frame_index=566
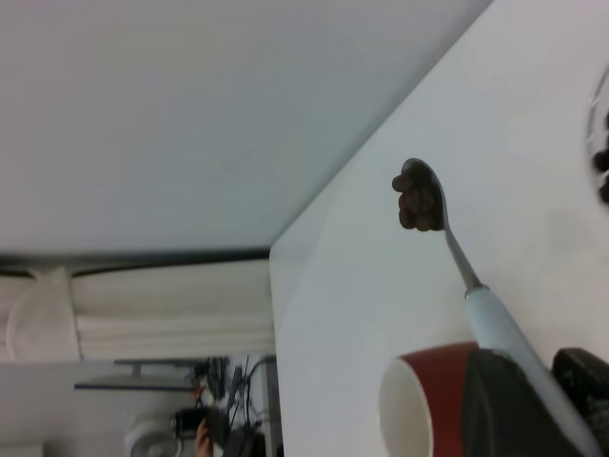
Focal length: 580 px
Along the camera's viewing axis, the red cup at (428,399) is 345 millimeters out.
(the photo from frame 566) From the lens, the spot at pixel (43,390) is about 1999 millimeters away.
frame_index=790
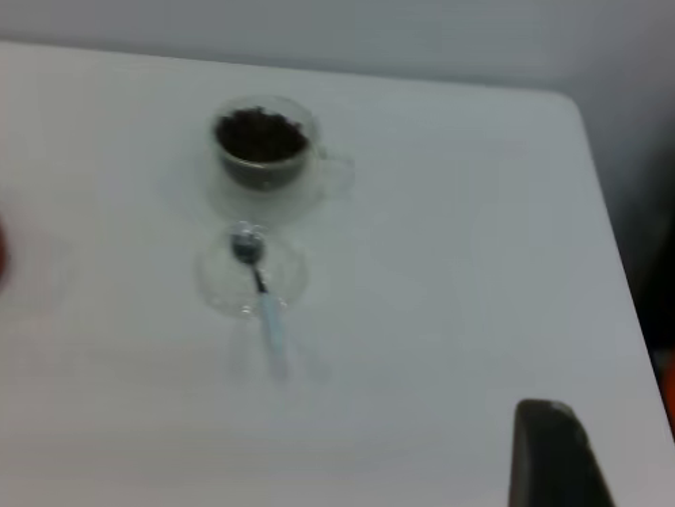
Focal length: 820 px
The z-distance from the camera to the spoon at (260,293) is 640 millimeters.
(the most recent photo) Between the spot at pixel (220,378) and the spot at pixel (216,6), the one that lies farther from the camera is the spot at pixel (216,6).
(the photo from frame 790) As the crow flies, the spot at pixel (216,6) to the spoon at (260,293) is 306 millimeters.
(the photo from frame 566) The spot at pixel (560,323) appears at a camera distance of 362 millimeters.
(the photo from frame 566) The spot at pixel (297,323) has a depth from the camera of 876 millimeters.
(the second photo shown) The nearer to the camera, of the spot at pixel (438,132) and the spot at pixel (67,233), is the spot at pixel (67,233).
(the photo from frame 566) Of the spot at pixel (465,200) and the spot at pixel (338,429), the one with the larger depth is the spot at pixel (338,429).
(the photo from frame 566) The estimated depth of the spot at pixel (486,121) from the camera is 431 millimeters.
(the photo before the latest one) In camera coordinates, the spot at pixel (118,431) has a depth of 2058 millimeters.
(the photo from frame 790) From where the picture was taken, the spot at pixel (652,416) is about 597 millimeters away.
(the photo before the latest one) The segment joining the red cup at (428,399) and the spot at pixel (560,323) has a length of 97 millimeters.
